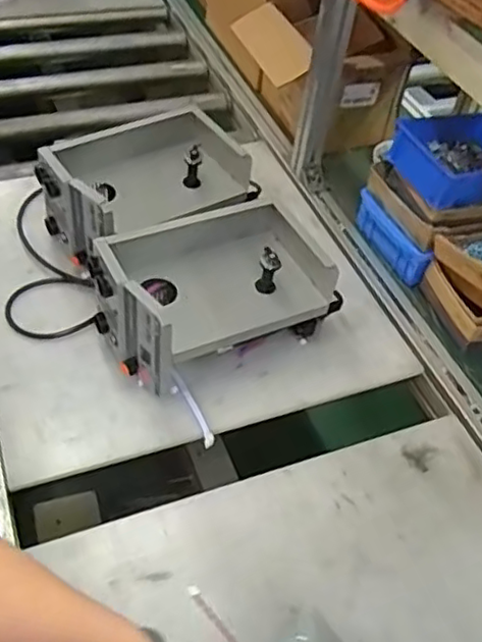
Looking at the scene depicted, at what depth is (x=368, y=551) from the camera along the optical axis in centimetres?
79.1

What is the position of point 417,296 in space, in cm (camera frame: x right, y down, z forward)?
(28.3, -4.2, 107.9)

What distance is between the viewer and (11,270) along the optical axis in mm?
1011

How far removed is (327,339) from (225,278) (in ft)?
0.597

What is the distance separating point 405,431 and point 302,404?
0.461ft

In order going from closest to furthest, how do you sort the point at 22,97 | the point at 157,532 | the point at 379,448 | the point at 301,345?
the point at 157,532 → the point at 379,448 → the point at 301,345 → the point at 22,97

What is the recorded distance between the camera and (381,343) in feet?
3.253

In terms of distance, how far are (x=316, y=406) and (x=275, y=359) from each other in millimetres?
89

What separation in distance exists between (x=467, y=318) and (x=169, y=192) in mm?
490

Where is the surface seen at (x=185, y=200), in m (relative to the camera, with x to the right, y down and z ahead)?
(-0.089, -0.194, 1.047)

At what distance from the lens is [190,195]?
3.427 feet

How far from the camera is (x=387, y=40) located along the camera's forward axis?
119.7 centimetres

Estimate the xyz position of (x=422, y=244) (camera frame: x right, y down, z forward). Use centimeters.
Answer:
(27.4, -11.8, 101.0)

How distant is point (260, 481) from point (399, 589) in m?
0.197

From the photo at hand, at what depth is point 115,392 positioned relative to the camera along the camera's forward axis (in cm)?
87.1

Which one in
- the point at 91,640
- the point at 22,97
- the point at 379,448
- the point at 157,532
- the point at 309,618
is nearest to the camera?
the point at 91,640

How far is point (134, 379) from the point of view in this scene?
88.0 centimetres

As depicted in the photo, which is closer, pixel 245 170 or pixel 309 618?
pixel 309 618

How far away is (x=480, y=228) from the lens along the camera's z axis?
3.349 ft

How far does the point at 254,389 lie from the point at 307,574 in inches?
10.05

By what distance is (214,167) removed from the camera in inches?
40.89

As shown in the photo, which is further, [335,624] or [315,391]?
[315,391]
